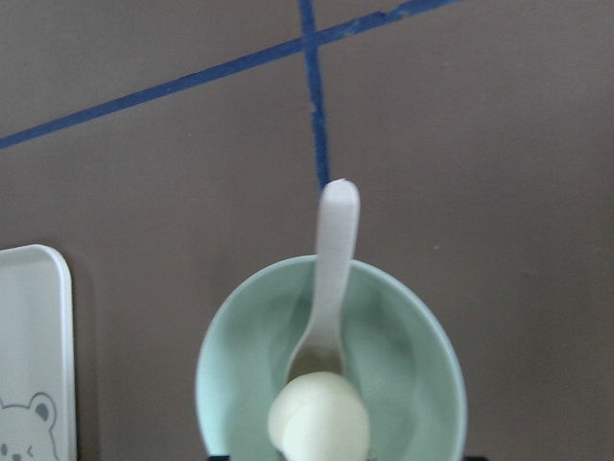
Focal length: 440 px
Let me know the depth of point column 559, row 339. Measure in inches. ~8.9 in.
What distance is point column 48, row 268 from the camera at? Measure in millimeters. ~362 mm.
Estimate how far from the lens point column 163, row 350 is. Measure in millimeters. ~318 mm.
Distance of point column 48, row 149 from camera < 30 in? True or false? True.
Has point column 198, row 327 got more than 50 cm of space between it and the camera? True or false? False.
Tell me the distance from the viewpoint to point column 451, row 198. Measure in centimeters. ~25.2 cm.
